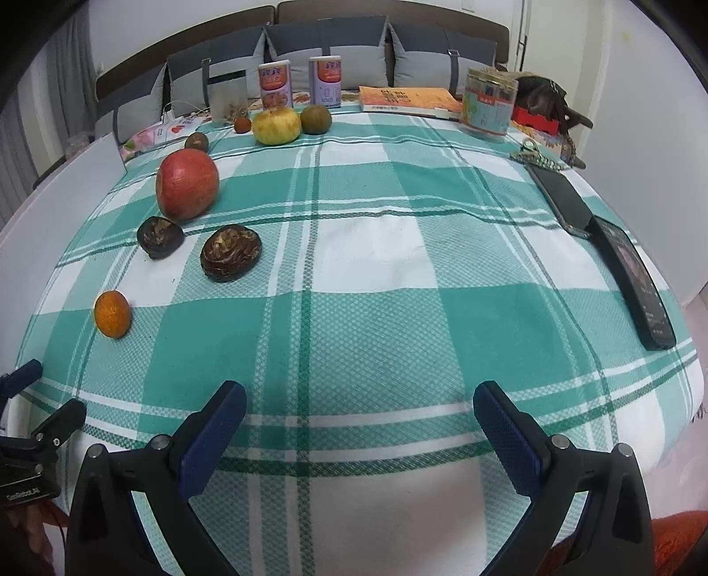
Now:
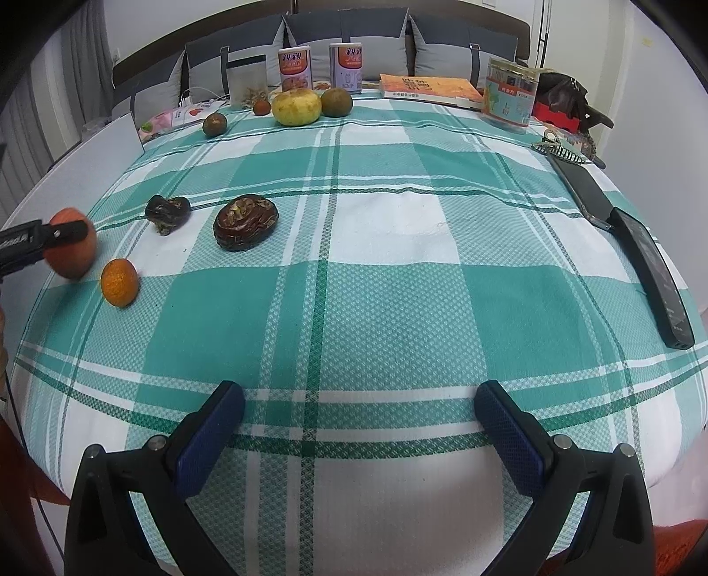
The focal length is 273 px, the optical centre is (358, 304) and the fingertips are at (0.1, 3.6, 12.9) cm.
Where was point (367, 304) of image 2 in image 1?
[349, 332]
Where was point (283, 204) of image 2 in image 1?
[266, 232]
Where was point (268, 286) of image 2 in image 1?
[256, 318]
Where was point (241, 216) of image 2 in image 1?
[226, 248]
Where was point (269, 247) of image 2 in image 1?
[255, 277]
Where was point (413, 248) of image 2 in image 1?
[392, 274]
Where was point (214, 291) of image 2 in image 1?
[204, 322]
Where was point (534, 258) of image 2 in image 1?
[510, 277]
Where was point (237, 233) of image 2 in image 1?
[223, 266]
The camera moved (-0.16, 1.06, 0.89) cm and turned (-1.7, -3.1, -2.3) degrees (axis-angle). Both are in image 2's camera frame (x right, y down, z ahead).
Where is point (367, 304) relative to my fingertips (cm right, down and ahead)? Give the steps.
In image 1: (349, 332)
Lens distortion: small
Without the rotation = (349, 332) rotated by (1.7, 3.1, 2.3) degrees = (363, 324)
Shift in y = 324 - 304 = 20 px
Pixels from centre = 324 - 304 = 20 px
Depth = (focal length · move down - pixels from centre · move ahead) / shift = (273 · 1.06 - 20 · 0.89) / 20 = (289.38 - 17.8) / 20 = 271.58 / 20 = 13.6 cm
Right of the camera = (x - centre x) · depth / focal length = (367 - 358) · 13.6 / 273 = 0.4 cm
Down from the camera = (y - centre y) · depth / focal length = (304 - 304) · 13.6 / 273 = 0.0 cm
Offset = (right, down, depth) - fingertips = (0.4, 0.0, 13.6) - (0.1, 3.6, 12.9) = (0.3, -3.6, 0.7) cm
Is that point where the fingertips would close? no
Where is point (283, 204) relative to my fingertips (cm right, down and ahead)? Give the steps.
In image 1: (266, 232)
Lens distortion: too large to triangulate
Depth ≈ 18.9 cm
Right of the camera ≈ -5.6 cm
Down from the camera ≈ -7.5 cm
Offset = (right, down, depth) - fingertips = (-5.6, -7.5, 18.9) - (0.1, 3.6, 12.9) = (-5.7, -11.1, 6.0) cm
Is that point where the fingertips would close? no
